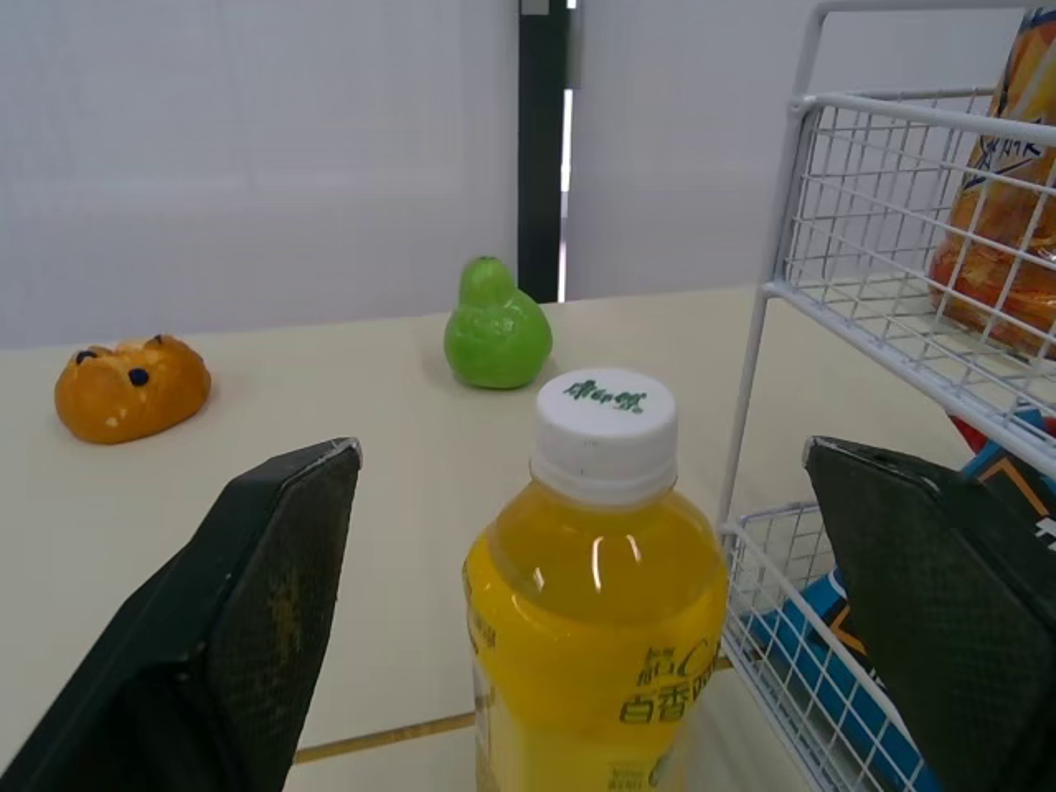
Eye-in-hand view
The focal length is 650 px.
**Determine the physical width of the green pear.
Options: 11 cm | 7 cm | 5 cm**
7 cm

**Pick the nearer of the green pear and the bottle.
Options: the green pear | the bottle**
the bottle

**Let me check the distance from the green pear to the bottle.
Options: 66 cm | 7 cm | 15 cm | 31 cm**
31 cm

